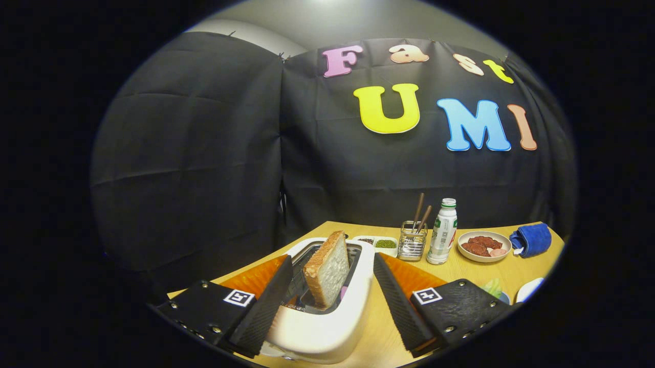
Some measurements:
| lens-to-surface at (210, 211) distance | 0.578 m. |
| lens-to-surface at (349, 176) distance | 0.759 m. |
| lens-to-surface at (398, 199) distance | 0.682 m. |
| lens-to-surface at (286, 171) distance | 0.912 m. |
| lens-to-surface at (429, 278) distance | 0.085 m. |
